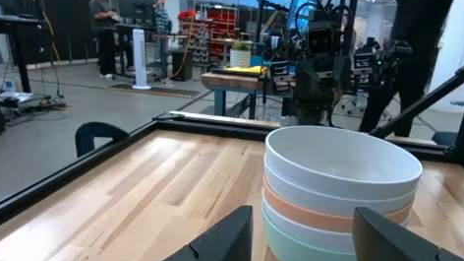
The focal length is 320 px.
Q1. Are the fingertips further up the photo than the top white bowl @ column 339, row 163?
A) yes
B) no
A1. B

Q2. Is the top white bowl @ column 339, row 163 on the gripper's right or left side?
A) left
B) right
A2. B

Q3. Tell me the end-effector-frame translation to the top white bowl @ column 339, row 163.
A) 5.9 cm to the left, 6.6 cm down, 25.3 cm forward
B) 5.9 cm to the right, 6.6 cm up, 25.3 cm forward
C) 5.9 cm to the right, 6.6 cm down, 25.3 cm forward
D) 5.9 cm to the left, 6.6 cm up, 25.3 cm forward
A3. C

